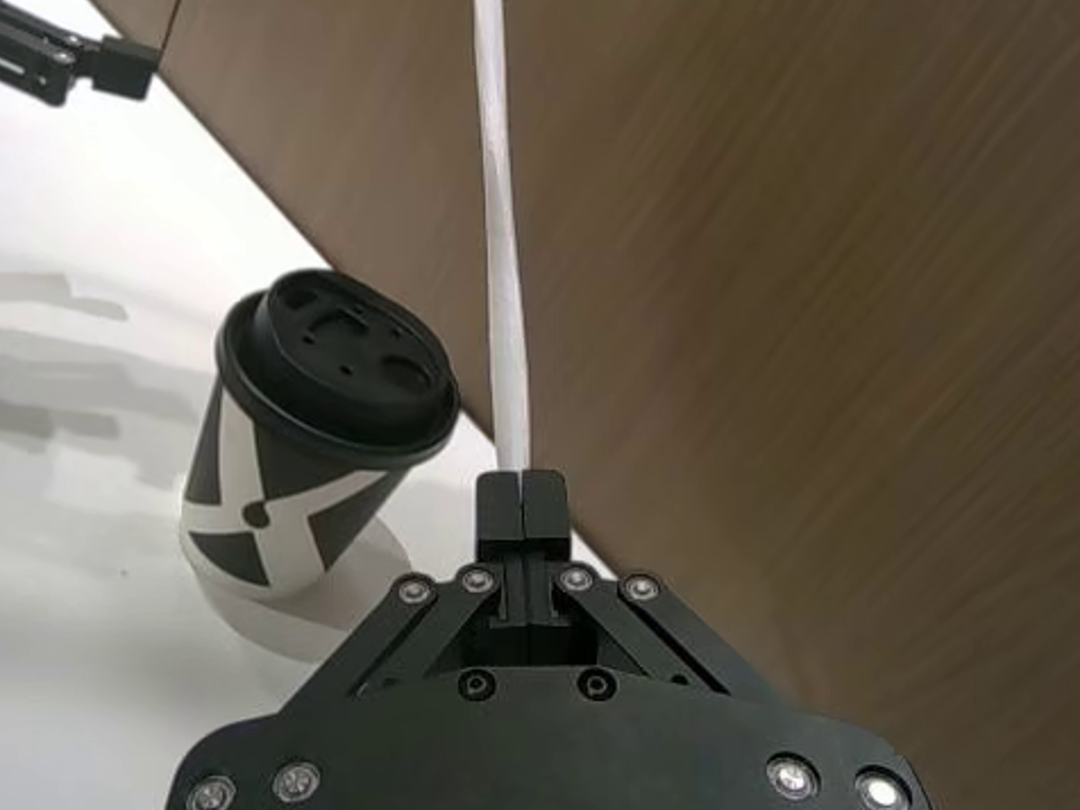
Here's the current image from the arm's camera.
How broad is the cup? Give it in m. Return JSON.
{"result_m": 0.077}
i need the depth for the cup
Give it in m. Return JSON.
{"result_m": 0.286}
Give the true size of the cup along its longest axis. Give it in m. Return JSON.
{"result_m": 0.121}
